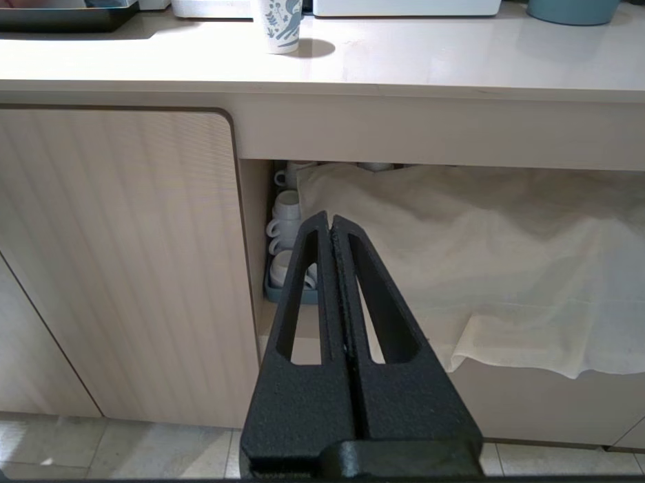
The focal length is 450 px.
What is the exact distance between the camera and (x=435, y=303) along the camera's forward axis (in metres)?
0.862

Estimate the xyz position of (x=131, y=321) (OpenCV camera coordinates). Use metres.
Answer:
(-0.350, 0.147, 0.800)

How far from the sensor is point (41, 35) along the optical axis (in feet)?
2.048

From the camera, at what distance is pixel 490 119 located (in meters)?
0.536

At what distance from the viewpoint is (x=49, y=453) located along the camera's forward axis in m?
1.041

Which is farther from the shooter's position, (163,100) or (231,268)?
(231,268)

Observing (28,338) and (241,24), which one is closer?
(241,24)

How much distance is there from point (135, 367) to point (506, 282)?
74.6 cm

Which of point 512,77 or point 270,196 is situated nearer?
point 512,77

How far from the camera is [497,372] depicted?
2.943 feet

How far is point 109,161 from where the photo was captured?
0.571 m

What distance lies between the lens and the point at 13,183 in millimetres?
600

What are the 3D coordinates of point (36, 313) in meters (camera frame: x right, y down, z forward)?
(-0.533, 0.134, 0.798)

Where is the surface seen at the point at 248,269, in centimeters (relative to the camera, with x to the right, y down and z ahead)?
(-11.9, 4.4, 71.2)

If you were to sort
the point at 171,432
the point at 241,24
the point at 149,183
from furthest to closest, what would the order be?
the point at 171,432 → the point at 241,24 → the point at 149,183

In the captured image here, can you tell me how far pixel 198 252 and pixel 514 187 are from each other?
23.02 inches

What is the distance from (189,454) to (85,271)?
583 mm

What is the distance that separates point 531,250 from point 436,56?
0.398 metres

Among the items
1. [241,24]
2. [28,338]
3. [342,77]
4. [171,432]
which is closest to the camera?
[342,77]

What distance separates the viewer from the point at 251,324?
796mm

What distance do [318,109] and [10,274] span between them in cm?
60.0

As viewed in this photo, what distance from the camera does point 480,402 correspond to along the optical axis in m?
0.975

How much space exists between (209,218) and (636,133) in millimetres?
538
